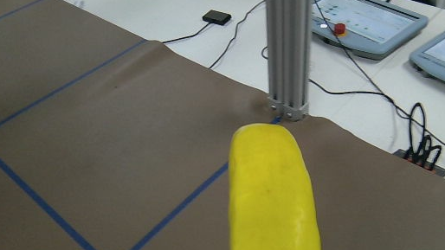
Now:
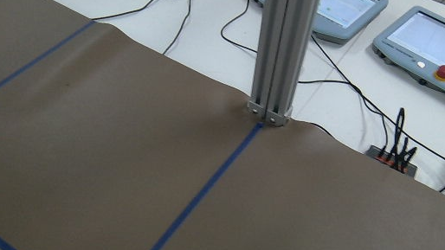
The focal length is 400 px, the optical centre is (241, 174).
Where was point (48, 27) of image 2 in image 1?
[109, 44]
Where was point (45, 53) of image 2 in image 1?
[103, 63]
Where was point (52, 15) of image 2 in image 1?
[114, 35]
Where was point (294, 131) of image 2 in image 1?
[311, 125]
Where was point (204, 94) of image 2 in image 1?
[232, 95]
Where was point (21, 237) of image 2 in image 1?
[59, 202]
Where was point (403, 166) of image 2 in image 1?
[430, 168]
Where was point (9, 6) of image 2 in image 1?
[81, 30]
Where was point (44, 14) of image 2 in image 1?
[108, 35]
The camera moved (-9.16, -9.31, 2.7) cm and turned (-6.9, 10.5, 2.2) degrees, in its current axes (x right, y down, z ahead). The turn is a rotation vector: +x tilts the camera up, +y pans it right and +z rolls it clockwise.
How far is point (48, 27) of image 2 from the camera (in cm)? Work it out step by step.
Match in image 1: (109, 44)
Lens distortion: small
Corrected for the turn = (109, 44) rotated by (6.9, -10.5, -2.2) degrees = (5, -19)
Parallax in y = -19 - 27 = -46 px
Pixels from centre = -19 - 174 = -193 px
Depth = (focal length × move down - pixels from centre × move ahead) / parallax = (400 × (-9.31) - (-193) × 2.7) / (-46) = (-3724 - (-521.1)) / (-46) = -3202.9 / (-46) = 69.6 cm
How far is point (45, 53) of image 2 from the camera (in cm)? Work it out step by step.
Match in image 1: (103, 63)
Lens distortion: small
Corrected for the turn = (103, 63) rotated by (6.9, -10.5, -2.2) degrees = (0, 4)
Parallax in y = 4 - 53 = -49 px
Pixels from centre = 4 - 174 = -170 px
Depth = (focal length × move down - pixels from centre × move ahead) / parallax = (400 × (-9.31) - (-170) × 2.7) / (-49) = (-3724 - (-459)) / (-49) = -3265 / (-49) = 66.6 cm
